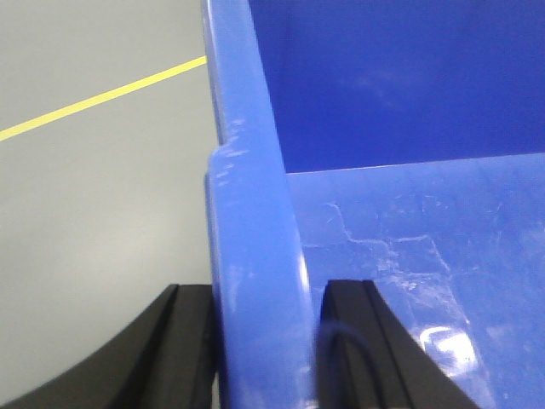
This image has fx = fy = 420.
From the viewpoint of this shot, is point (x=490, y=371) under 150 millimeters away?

Nope

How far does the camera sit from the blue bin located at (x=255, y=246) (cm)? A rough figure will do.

10

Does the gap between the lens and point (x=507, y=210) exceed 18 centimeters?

Yep

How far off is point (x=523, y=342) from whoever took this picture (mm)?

274

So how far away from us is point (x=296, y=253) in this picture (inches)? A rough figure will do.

4

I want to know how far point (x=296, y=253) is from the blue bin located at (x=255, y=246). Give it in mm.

10

